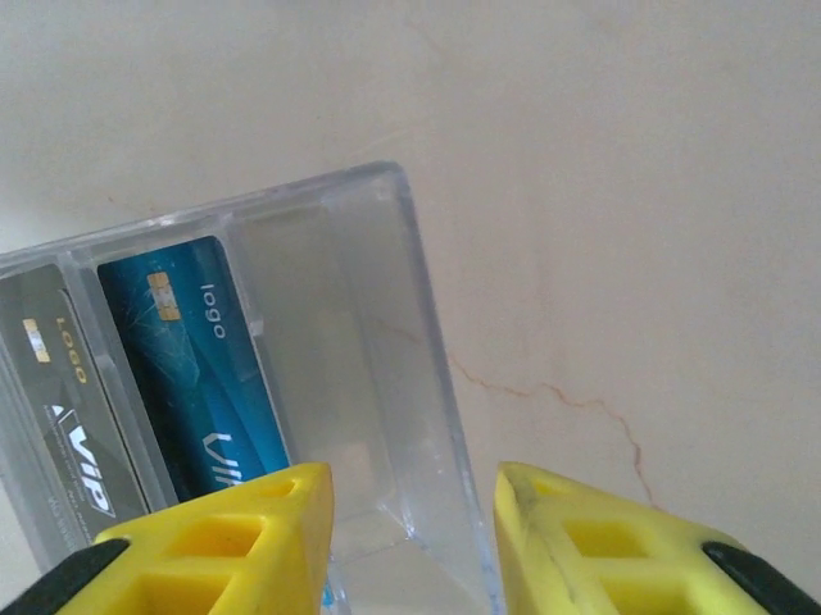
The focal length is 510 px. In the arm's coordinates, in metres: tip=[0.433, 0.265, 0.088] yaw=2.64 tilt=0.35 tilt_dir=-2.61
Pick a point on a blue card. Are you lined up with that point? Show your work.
Blue card: at (193, 370)
Where the gripper would land: (374, 376)
Error right in the image ≈ -0.045 m
Error up in the image ≈ 0.016 m
Image right, in the arm's axes = (cos(yaw), sin(yaw)) = (cos(2.64), sin(2.64)) = (-0.877, 0.481)
Image up, in the arm's axes = (-sin(yaw), cos(yaw)) = (-0.481, -0.877)
Move = error right × image right + error up × image up = -0.045 × (-0.877, 0.481) + 0.016 × (-0.481, -0.877) = (0.032, -0.036) m
Goal = tip + move = (0.433, 0.265) + (0.032, -0.036) = (0.465, 0.229) m
Length of the move = √(0.032² + (-0.036)²) = 0.048 m
Lined up (within 0.02 m)? 0.048 ≥ 0.02, so no
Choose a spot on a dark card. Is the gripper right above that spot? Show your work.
Dark card: at (58, 424)
Where the gripper would land: (374, 376)
Error right in the image ≈ -0.085 m
Error up in the image ≈ -0.003 m
Image right, in the arm's axes = (cos(yaw), sin(yaw)) = (cos(2.64), sin(2.64)) = (-0.877, 0.481)
Image up, in the arm's axes = (-sin(yaw), cos(yaw)) = (-0.481, -0.877)
Move = error right × image right + error up × image up = -0.085 × (-0.877, 0.481) + (-0.003) × (-0.481, -0.877) = (0.076, -0.038) m
Goal = tip + move = (0.433, 0.265) + (0.076, -0.038) = (0.509, 0.227) m
Length of the move = √(0.076² + (-0.038)²) = 0.085 m
Lined up (within 0.02 m)? 0.085 ≥ 0.02, so no
